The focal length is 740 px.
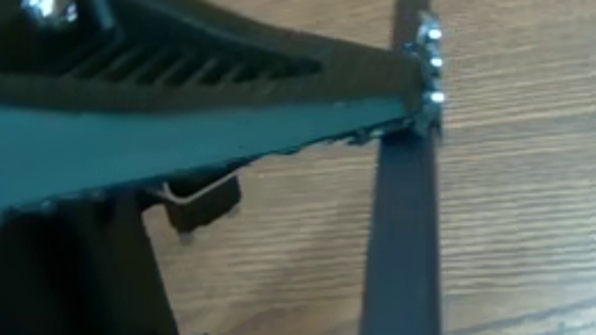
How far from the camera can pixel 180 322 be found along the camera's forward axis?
1.308ft

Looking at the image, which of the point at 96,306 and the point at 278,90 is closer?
the point at 278,90

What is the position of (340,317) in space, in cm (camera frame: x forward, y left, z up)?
(36.6, -2.2, -7.5)

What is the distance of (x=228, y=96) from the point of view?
96 millimetres

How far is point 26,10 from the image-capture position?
11.3 centimetres

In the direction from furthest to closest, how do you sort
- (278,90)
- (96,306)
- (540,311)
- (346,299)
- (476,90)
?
(476,90) > (346,299) > (540,311) > (96,306) > (278,90)

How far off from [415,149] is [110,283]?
8.9 centimetres

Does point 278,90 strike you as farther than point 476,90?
No

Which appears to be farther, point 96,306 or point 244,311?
point 244,311

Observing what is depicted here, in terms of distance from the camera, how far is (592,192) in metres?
0.35

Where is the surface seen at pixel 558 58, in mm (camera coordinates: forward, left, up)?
(388, -142, 60)

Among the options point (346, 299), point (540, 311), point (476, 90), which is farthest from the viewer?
point (476, 90)

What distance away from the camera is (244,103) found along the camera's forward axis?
9.6cm

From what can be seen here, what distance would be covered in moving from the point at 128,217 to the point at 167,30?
62 mm

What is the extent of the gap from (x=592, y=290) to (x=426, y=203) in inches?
10.69

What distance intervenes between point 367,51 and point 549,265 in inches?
10.51

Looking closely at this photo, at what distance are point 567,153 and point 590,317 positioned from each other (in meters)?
0.09

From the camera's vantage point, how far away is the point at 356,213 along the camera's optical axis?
1.280 ft

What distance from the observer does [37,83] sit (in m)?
0.10

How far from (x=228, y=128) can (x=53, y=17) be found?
1.44 inches

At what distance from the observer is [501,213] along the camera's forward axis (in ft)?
1.18

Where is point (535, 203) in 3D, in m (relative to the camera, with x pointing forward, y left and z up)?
(0.355, -0.119, -0.018)

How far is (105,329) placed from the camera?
0.542 feet
